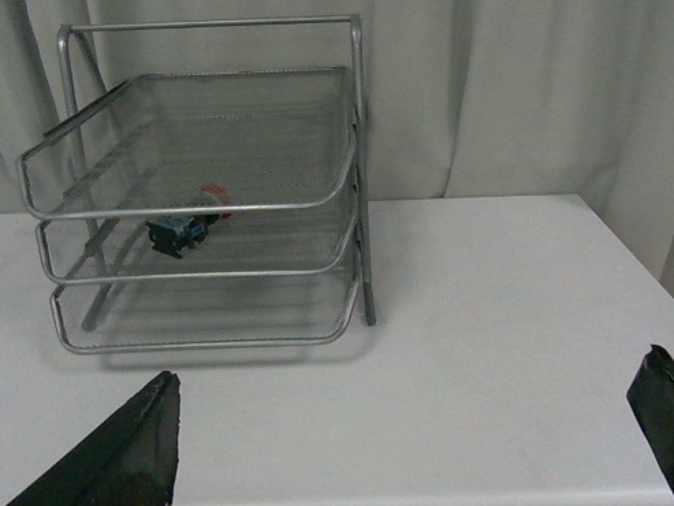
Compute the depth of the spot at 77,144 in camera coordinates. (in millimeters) 513 millimeters
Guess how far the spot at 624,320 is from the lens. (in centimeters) 52.3 centimeters
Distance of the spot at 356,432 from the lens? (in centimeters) 42.0 centimeters
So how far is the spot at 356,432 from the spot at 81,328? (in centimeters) 30.5 centimeters
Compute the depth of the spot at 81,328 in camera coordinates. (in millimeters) 545 millimeters
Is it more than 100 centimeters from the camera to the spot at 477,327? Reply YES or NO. NO
